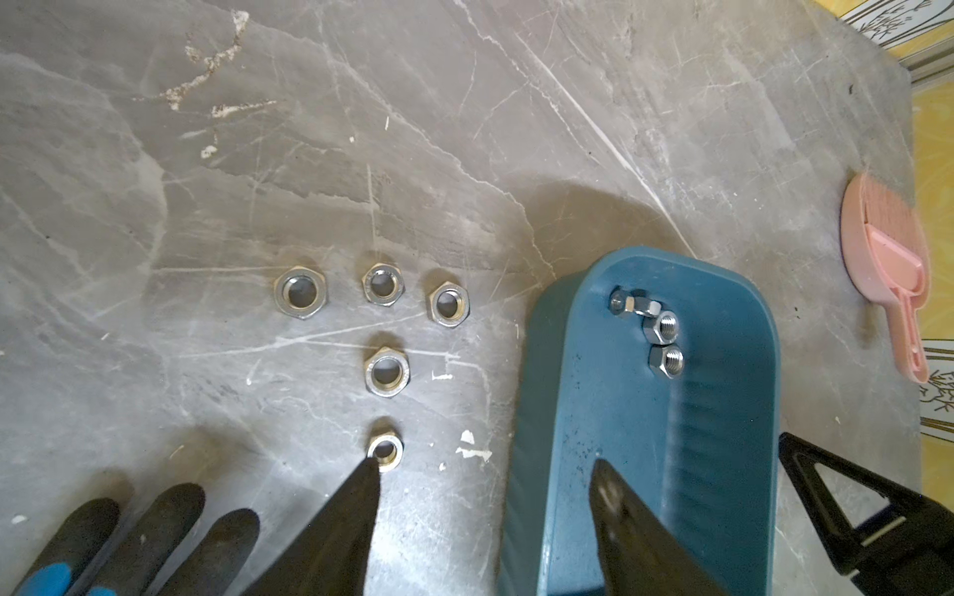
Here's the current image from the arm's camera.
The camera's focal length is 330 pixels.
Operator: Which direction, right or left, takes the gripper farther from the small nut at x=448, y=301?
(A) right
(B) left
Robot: (A) right
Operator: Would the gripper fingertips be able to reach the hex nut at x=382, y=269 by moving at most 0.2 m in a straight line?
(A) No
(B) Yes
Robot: (B) Yes
